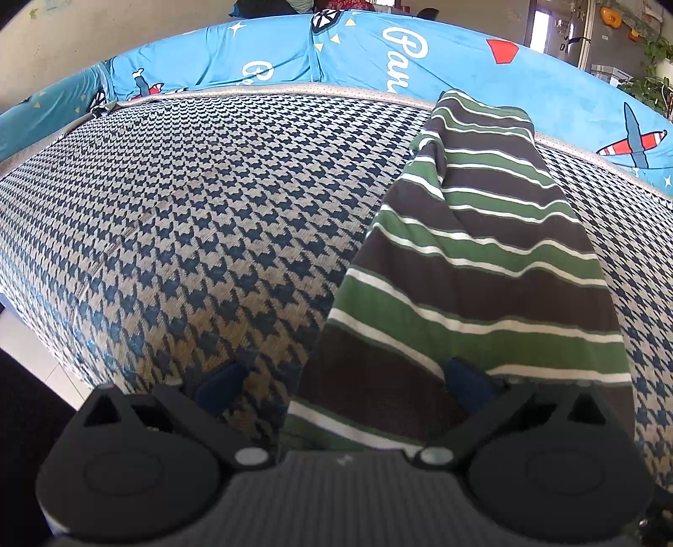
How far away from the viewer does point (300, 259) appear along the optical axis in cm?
19.6

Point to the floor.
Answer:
(37, 357)

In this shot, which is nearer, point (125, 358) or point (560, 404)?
point (560, 404)

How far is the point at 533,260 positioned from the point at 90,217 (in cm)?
40.0

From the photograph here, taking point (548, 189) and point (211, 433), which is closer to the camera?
point (211, 433)

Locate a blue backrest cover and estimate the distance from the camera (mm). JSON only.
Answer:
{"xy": [378, 54], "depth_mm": 435}

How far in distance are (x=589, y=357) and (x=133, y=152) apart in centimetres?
55.8

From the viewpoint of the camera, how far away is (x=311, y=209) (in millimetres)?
239

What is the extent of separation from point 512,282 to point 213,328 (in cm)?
17.9

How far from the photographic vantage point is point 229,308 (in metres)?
0.170

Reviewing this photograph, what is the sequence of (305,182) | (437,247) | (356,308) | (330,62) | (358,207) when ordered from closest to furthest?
1. (356,308)
2. (437,247)
3. (358,207)
4. (305,182)
5. (330,62)

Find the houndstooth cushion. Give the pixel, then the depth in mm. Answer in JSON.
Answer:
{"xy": [201, 218], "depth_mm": 230}

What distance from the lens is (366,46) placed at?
16.98 inches

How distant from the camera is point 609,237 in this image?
0.777 ft

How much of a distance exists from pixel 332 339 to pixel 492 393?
2.96 inches

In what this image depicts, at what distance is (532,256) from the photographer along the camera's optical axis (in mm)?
192

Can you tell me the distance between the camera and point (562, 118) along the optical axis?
38.7cm

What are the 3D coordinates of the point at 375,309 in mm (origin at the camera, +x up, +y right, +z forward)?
(-9, 16, 154)

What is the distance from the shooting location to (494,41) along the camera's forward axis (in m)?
0.367

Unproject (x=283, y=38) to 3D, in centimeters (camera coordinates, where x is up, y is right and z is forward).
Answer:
(48.8, -11.7, 45.6)
